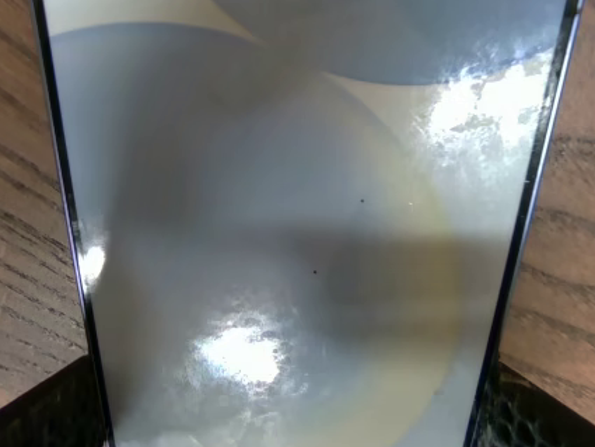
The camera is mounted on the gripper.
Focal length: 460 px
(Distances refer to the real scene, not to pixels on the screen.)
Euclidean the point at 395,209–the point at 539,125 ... 2.7 centimeters
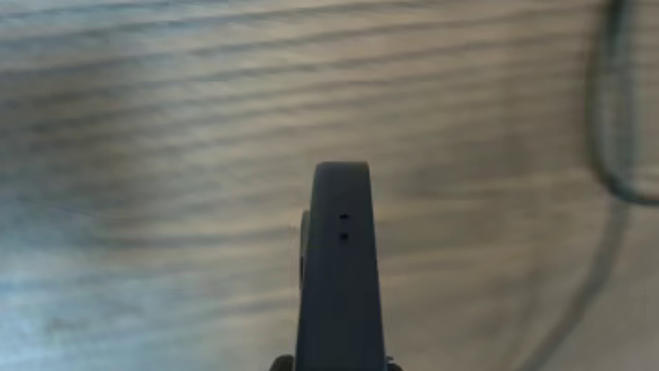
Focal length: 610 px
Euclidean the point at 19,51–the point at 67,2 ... 1.8 centimeters
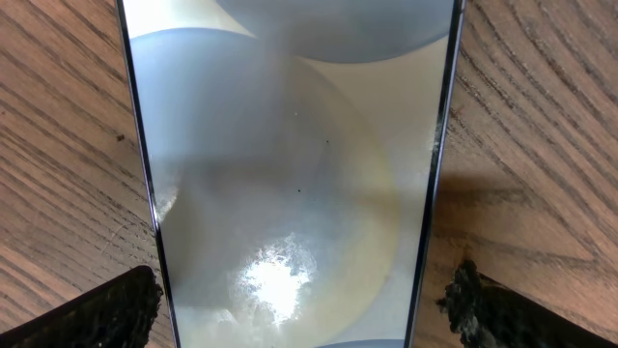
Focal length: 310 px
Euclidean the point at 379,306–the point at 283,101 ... 6.4 centimeters
